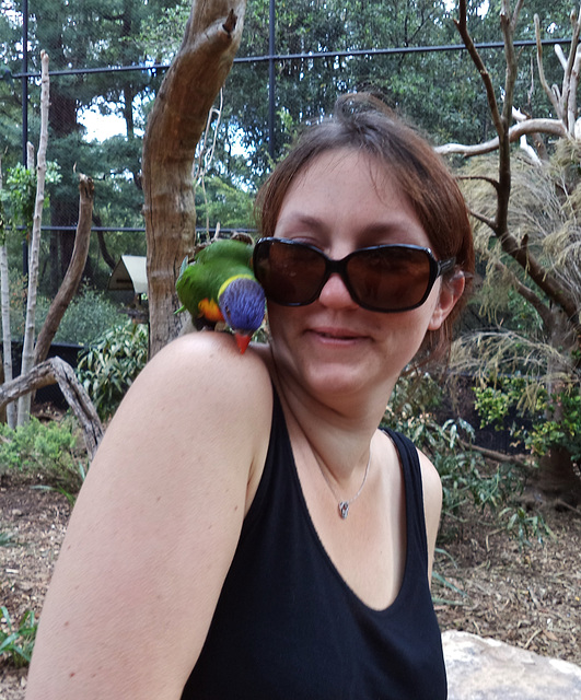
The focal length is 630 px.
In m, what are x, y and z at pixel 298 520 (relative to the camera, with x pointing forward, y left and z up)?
(0.61, -0.01, -0.16)

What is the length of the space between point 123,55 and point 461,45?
335cm

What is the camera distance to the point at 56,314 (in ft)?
10.3

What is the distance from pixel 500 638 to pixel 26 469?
8.00 feet

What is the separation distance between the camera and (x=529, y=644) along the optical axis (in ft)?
6.89

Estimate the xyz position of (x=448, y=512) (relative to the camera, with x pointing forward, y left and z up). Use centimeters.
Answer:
(278, -69, -71)

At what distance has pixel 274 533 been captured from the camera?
59 centimetres

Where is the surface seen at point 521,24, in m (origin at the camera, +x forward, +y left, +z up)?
(5.72, -2.08, 2.94)

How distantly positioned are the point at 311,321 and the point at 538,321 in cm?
288

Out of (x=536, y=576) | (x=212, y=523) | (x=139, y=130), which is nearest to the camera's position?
(x=212, y=523)

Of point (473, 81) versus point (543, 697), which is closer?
point (543, 697)

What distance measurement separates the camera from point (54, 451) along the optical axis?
10.8 feet

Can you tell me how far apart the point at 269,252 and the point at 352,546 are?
1.14ft

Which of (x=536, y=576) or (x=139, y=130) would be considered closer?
(x=536, y=576)

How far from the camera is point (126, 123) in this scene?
614 centimetres

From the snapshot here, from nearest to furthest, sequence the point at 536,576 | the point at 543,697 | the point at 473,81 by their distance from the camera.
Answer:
the point at 543,697 → the point at 536,576 → the point at 473,81

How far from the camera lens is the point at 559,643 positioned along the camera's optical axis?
6.92 feet

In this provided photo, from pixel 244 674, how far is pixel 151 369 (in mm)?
280

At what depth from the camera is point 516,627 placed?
7.20 feet

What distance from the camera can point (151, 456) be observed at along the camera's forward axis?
51cm

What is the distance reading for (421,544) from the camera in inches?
34.1

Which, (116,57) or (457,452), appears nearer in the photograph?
(457,452)

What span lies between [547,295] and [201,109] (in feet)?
6.77
